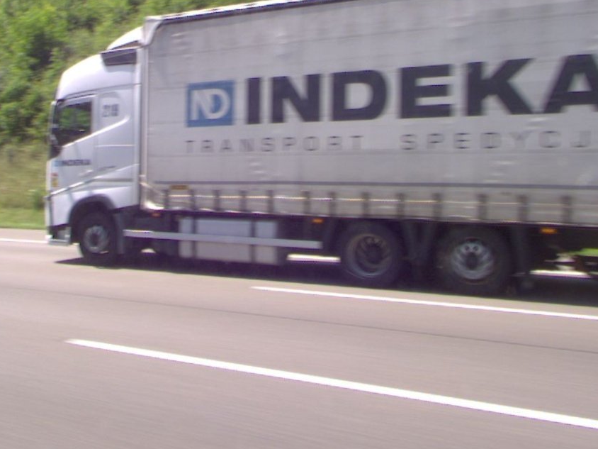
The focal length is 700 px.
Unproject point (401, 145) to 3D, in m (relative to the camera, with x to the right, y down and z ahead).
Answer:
(1.34, -1.01, 9.49)

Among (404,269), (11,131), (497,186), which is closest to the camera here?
(497,186)

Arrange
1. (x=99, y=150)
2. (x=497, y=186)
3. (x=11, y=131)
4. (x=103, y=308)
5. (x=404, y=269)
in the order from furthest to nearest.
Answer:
1. (x=11, y=131)
2. (x=99, y=150)
3. (x=404, y=269)
4. (x=497, y=186)
5. (x=103, y=308)

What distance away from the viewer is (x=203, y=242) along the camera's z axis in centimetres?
1100

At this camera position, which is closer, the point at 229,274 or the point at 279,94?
the point at 279,94

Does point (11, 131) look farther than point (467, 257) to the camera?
Yes

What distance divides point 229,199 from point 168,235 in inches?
51.7

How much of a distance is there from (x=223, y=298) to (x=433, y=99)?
3679 mm

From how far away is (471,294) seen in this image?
9.66 m

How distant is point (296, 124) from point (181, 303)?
3.18 metres

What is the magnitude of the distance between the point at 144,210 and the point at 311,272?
2.89 meters

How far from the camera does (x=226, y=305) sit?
330 inches

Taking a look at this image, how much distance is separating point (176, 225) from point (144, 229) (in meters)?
0.60

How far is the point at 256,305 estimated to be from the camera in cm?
846

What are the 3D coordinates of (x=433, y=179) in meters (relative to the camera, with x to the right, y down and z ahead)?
(1.72, -0.58, 9.36)

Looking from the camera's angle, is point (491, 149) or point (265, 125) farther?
point (265, 125)

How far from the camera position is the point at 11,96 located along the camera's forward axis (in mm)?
29975

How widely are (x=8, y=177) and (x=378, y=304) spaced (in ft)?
74.8

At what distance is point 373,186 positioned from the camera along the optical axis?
9.71 metres

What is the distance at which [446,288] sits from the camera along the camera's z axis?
1006cm

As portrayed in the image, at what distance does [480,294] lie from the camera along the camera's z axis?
9.64 meters

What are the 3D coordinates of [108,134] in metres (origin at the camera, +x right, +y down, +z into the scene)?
(-3.32, -1.50, 11.76)

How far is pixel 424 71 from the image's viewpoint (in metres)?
9.33
